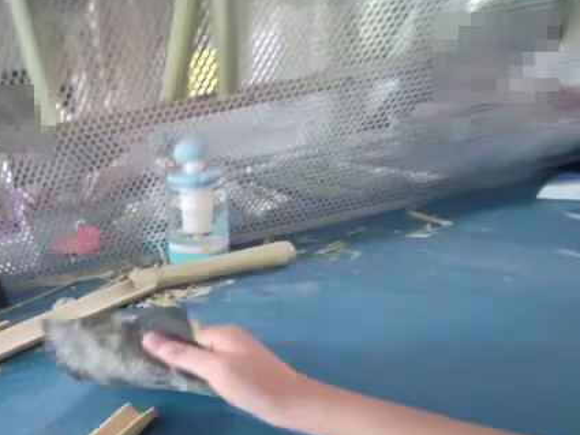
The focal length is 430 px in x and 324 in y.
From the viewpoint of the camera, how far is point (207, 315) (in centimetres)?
48.9

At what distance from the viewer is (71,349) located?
271mm

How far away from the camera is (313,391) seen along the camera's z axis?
282 millimetres

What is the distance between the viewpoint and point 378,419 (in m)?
0.281

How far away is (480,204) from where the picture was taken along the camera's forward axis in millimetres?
840

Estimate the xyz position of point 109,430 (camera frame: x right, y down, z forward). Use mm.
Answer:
(-109, 199, 270)

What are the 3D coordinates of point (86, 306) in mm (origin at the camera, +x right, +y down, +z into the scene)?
(-217, 126, 483)

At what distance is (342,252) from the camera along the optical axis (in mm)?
674

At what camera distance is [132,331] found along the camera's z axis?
28.9 centimetres

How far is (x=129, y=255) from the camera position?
0.658m

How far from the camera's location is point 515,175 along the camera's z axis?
93.6cm
